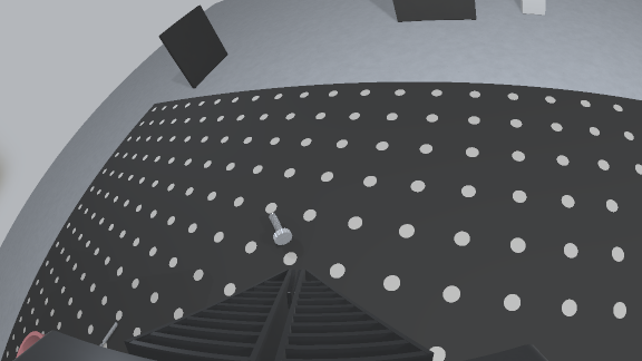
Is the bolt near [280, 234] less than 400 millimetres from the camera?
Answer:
Yes
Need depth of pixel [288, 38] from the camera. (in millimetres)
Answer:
2233 millimetres
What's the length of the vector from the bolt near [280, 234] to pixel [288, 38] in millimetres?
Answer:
2334 millimetres
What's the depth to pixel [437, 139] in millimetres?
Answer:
248 millimetres
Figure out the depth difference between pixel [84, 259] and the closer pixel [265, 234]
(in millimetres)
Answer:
72 millimetres
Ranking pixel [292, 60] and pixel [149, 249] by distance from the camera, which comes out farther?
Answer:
Pixel [292, 60]
